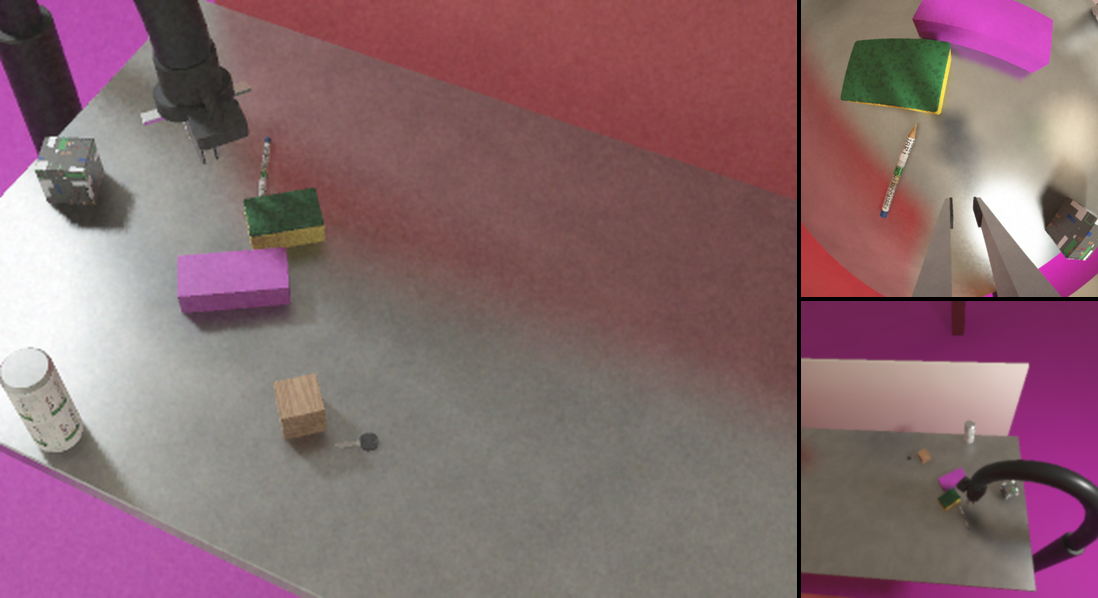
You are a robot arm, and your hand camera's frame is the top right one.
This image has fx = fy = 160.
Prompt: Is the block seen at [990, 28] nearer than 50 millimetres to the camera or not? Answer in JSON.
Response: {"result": false}

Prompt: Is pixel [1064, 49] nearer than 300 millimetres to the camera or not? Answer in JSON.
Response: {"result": true}

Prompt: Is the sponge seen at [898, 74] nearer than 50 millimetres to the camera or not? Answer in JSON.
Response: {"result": false}

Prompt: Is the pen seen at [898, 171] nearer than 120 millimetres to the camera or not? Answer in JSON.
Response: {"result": false}

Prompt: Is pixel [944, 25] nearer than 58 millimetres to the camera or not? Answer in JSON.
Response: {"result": false}

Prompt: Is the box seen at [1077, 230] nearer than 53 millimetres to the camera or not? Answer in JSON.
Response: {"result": false}

